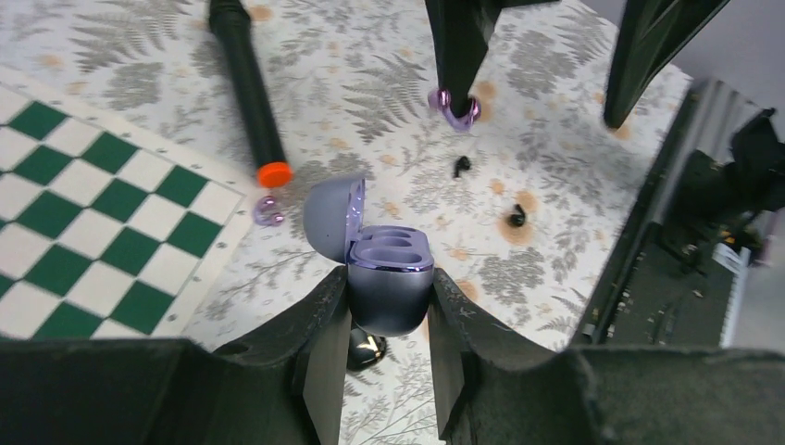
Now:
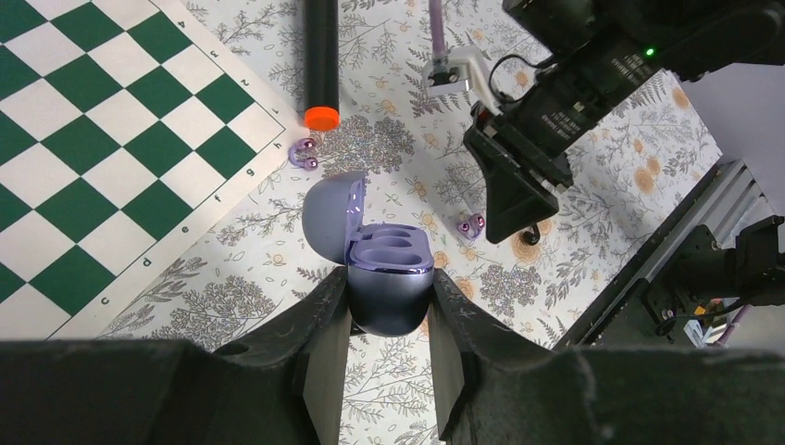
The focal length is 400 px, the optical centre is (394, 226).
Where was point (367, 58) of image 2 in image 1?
[304, 108]
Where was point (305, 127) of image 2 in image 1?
[262, 187]
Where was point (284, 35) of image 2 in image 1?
[222, 113]
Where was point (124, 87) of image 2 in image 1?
[86, 207]
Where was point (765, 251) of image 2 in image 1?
[764, 149]
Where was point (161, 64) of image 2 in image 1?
[116, 176]
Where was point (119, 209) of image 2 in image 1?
[107, 316]
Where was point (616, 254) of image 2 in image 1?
[615, 207]
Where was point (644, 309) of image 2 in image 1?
[664, 251]
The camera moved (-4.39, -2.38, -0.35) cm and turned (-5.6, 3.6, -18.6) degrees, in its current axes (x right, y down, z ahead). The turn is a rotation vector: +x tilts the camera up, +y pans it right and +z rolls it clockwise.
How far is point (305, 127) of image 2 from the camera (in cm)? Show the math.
Match in image 1: (262, 187)
Lens distortion: small
With the camera's turn undone = (262, 187) rotated by (5.6, -3.6, 18.6) degrees = (258, 100)
Disparity in x = 258 - 305 = -47 px
Pixels from centre = 258 - 394 = -136 px
Depth = (focal length * move right - pixels from centre * move ahead) / disparity = (400 * (-4.39) - (-136) * (-0.35)) / (-47) = (-1756 - 47.6) / (-47) = -1803.6 / (-47) = 38.4 cm
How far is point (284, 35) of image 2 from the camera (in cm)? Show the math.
Match in image 1: (222, 113)
Lens distortion: small
With the camera's turn undone = (222, 113) rotated by (5.6, -3.6, 18.6) degrees = (239, 9)
Disparity in x = 239 - 284 = -45 px
Pixels from centre = 239 - 394 = -155 px
Depth = (focal length * move right - pixels from centre * move ahead) / disparity = (400 * (-4.39) - (-155) * (-0.35)) / (-45) = (-1756 - 54.25) / (-45) = -1810.25 / (-45) = 40.2 cm
